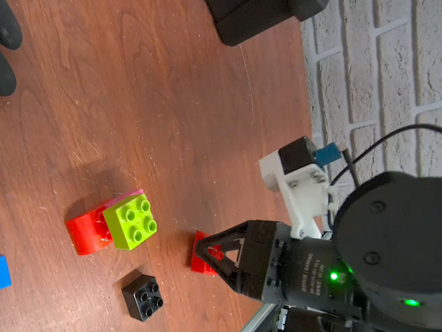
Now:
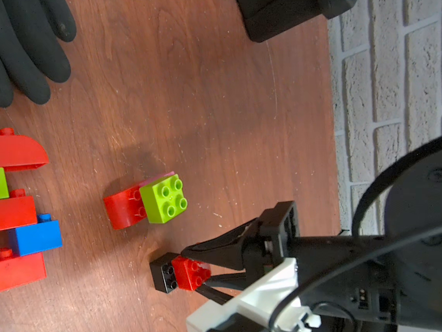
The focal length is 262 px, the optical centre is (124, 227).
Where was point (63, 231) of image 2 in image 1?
[17, 264]
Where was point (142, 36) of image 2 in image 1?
[104, 41]
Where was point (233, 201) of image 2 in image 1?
[212, 213]
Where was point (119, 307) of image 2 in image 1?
out of view
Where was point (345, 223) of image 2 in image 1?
[327, 225]
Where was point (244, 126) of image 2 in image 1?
[220, 133]
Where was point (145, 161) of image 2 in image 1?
[112, 177]
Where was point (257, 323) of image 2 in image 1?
moved
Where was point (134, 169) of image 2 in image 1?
[101, 186]
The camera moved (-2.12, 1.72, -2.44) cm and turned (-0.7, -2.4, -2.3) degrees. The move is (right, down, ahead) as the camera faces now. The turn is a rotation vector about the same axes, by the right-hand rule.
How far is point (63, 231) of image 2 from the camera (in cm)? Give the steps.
Same point in image 1: (17, 264)
Lens distortion: small
Without the rotation = (17, 264) rotated by (0.7, 2.4, 2.3) degrees = (28, 256)
Parallax in x = 28 - 63 = -35 px
Pixels from centre = 28 - 124 = -96 px
Depth = (focal length · move right - pixels from centre · move ahead) / parallax = (262 · (-2.12) - (-96) · (-2.44)) / (-35) = (-555.44 - 234.24) / (-35) = -789.68 / (-35) = 22.6 cm
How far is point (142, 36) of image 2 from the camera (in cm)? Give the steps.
Same point in image 1: (104, 41)
Lens distortion: small, but non-square pixels can throw off triangulation
Depth by eye ≈ 27.6 cm
